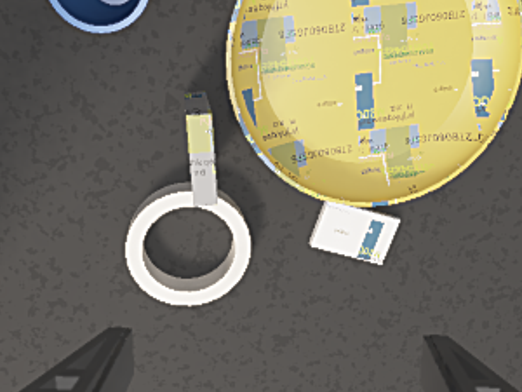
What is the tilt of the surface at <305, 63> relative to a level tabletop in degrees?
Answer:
Roughly 0°
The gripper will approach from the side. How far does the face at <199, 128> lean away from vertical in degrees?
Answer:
Roughly 90°
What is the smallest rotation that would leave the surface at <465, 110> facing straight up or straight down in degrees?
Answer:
Roughly 29°
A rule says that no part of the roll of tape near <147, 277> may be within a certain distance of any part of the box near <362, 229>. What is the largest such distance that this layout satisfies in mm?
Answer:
Roughly 55 millimetres
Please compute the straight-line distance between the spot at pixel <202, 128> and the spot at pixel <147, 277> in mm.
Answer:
Roughly 159 millimetres
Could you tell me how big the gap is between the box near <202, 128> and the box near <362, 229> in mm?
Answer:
Roughly 104 millimetres
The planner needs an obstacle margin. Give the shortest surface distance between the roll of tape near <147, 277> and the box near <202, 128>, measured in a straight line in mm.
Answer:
Roughly 11 millimetres
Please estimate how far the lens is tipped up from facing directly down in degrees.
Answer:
Roughly 21°
